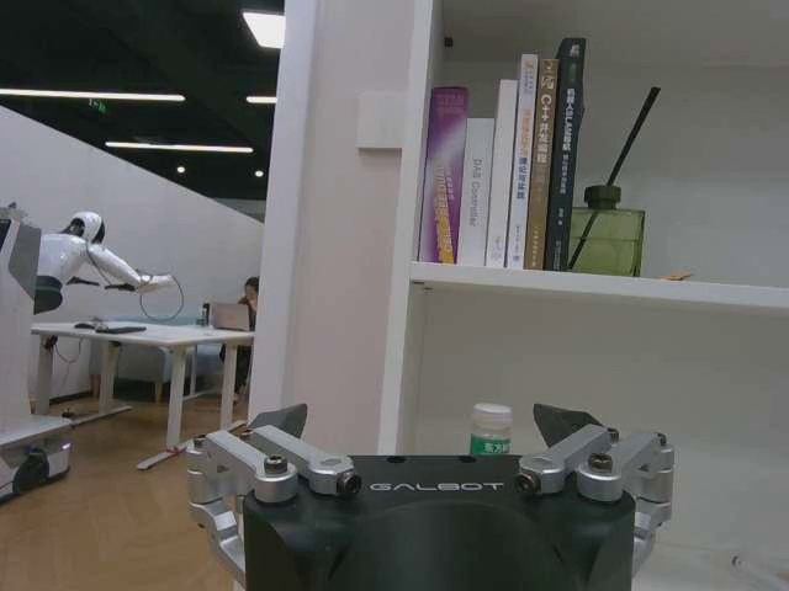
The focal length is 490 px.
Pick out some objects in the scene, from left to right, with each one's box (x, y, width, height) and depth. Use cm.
1. white desk: [32, 321, 222, 148], 282.1 cm
2. white humanoid robot: [35, 212, 139, 102], 247.2 cm
3. laptop: [210, 303, 40, 28], 407.8 cm
4. purple book: [419, 87, 49, 176], 53.7 cm
5. white book: [457, 118, 37, 148], 53.2 cm
6. white capped bottle: [470, 403, 43, 53], 48.8 cm
7. white book: [486, 80, 32, 188], 52.2 cm
8. white book: [507, 54, 32, 214], 52.0 cm
9. brown book: [525, 59, 33, 211], 51.7 cm
10. black book: [544, 38, 42, 233], 51.4 cm
11. green glass bottle: [568, 185, 77, 92], 56.6 cm

